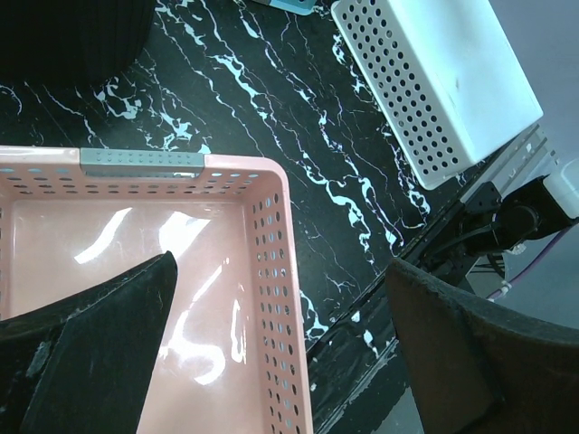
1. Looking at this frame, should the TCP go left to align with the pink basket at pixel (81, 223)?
Yes.
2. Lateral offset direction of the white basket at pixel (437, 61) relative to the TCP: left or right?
Right, no doubt.
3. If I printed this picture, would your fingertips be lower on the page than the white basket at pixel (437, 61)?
Yes.
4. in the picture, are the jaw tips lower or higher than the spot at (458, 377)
In the picture, the jaw tips appear higher than the spot at (458, 377).
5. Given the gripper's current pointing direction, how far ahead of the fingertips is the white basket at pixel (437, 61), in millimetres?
That'd be 342 mm.
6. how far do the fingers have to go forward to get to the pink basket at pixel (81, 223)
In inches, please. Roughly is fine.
4 in along the approach axis.
